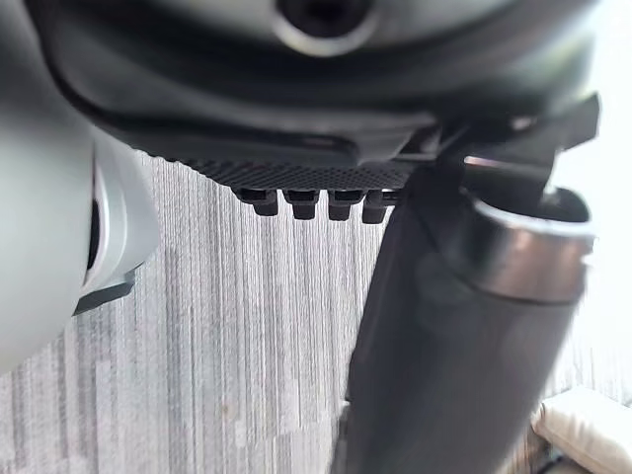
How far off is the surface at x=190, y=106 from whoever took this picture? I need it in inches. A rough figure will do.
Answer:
2 in
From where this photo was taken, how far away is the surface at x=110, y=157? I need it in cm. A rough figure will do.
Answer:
13 cm
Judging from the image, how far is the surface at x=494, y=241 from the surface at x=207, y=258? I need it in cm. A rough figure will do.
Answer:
52 cm
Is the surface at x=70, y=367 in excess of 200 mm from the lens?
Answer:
yes
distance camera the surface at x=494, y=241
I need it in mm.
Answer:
47 mm
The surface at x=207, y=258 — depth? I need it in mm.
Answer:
508 mm
